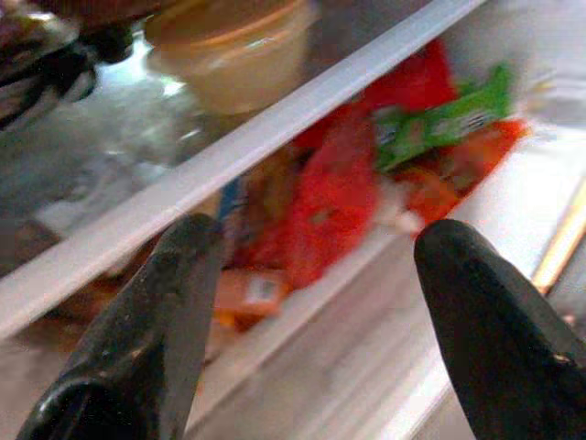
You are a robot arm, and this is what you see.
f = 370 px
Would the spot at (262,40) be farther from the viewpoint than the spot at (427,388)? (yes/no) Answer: No.
